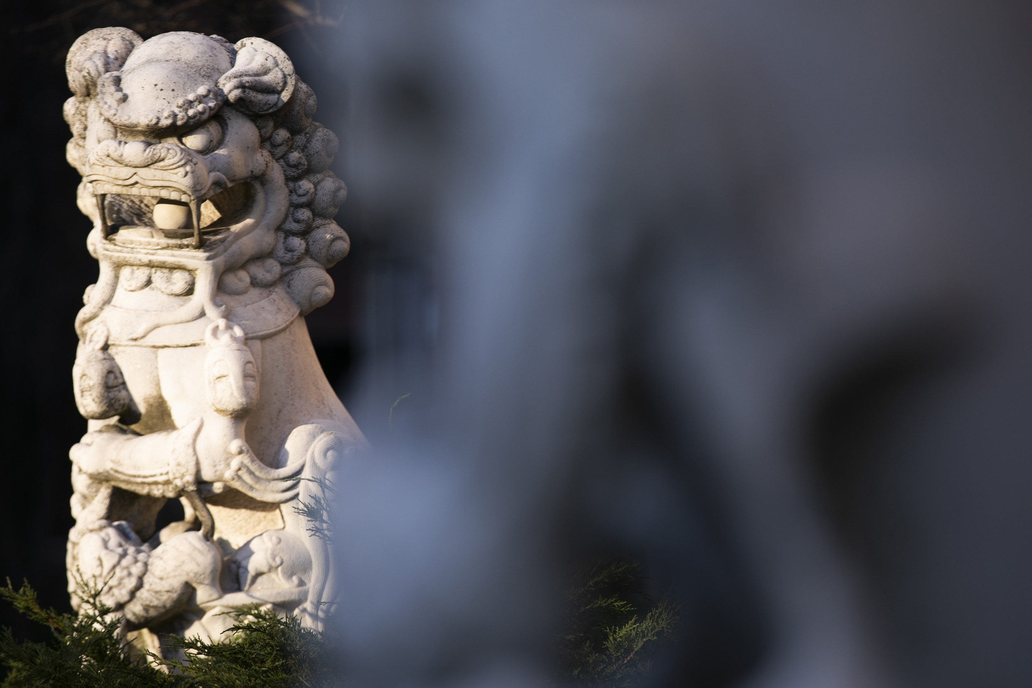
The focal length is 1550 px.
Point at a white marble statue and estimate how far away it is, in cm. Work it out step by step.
Pixel: (203, 332)
Opposite edges: (193, 33), (209, 637)
Size in the image = √((209 − 193)² + (637 − 33)²) = 604 px
Physical size ≈ 115.0 cm
Depth = focal length × physical size ÷ size in the image = 1550 × 115.0 ÷ 604 = 295.1 cm
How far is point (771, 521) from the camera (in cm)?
240.1
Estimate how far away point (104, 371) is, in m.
2.94
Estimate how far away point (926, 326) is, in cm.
219.6
